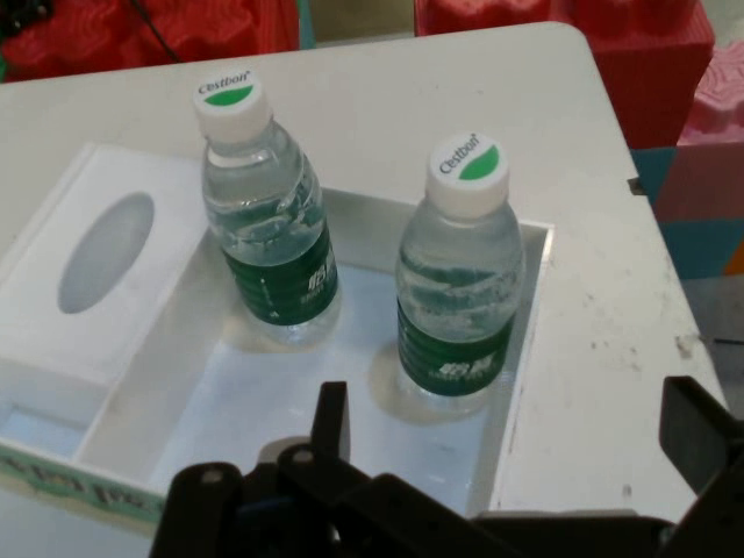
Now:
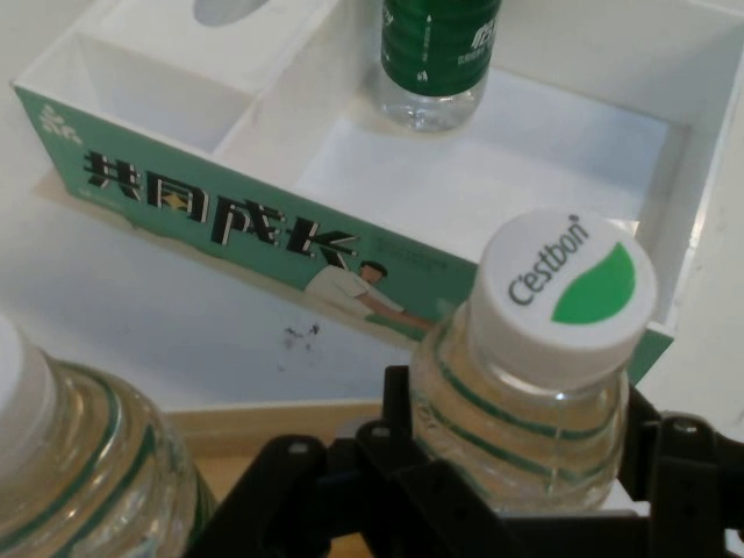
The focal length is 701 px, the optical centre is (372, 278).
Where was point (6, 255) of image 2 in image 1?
out of view
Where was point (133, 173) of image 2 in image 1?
[17, 463]
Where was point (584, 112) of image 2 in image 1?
hidden
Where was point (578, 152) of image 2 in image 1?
hidden
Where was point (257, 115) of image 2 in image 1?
[115, 405]
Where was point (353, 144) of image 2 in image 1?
[232, 368]
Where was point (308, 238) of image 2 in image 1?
hidden
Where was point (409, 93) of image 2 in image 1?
[270, 324]
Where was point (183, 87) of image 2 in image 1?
[50, 380]
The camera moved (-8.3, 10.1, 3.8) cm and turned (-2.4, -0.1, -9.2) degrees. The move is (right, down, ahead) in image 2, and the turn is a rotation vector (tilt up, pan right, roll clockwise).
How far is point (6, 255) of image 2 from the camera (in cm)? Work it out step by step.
Match in image 1: out of view, so can't triangulate
Depth by eye ≈ 36.9 cm
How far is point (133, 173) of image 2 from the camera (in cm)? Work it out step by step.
Match in image 1: (17, 463)
Lens distortion: small
Without the rotation = (17, 463) rotated by (2.4, 0.1, 9.2) degrees = (-1, 374)
Disparity in y = 374 - 173 = 201 px
Pixels from centre = 374 - 278 = 96 px
Depth = (focal length · move down - pixels from centre · move ahead) / disparity = (701 · 10.1 - 96 · 3.8) / 201 = (7080.1 - 364.8) / 201 = 6715.3 / 201 = 33.4 cm
